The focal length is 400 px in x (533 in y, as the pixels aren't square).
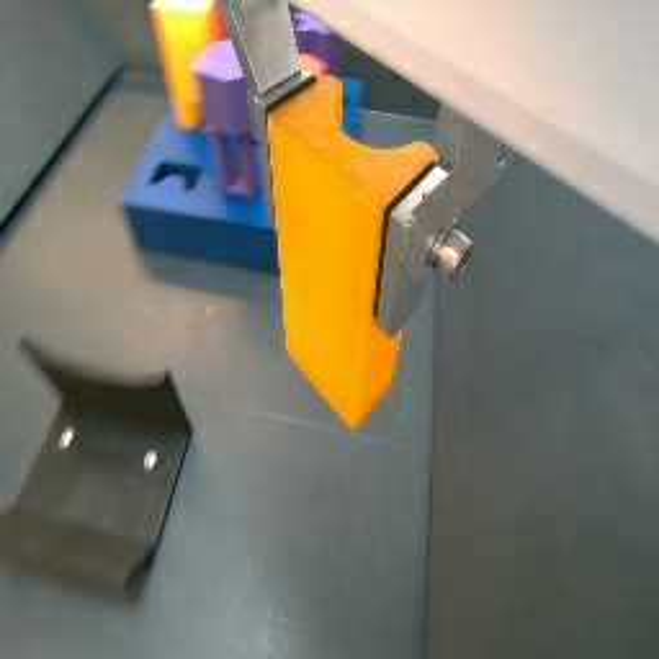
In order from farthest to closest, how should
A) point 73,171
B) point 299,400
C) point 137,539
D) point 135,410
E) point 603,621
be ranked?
point 73,171
point 299,400
point 135,410
point 137,539
point 603,621

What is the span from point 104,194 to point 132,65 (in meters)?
0.224

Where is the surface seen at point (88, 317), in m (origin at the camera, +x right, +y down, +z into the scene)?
(-0.238, -0.009, 0.408)

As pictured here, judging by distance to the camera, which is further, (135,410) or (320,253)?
(135,410)

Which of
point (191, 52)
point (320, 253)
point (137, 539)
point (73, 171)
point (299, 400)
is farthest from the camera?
point (73, 171)

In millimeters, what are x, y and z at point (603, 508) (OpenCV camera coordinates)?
(162, 77, 229)

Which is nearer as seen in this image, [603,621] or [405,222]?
[405,222]

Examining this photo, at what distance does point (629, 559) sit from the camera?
211 millimetres

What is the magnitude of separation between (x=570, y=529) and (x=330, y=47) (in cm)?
35.8

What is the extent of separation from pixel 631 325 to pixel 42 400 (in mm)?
473

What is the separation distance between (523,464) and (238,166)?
32.6cm

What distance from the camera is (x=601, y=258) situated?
29.4 centimetres

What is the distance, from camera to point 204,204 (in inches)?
16.20

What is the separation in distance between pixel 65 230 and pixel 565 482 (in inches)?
20.62

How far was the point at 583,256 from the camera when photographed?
30.6 centimetres

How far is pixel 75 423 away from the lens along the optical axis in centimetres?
34.7

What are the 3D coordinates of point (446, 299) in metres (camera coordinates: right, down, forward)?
(0.126, -0.023, 0.406)

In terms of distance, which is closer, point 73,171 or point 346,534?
point 346,534

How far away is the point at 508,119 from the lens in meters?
0.069

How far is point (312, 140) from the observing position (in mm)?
121

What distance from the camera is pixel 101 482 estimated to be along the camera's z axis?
325 millimetres

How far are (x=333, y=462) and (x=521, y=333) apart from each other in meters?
0.173

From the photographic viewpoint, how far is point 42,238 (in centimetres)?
45.7
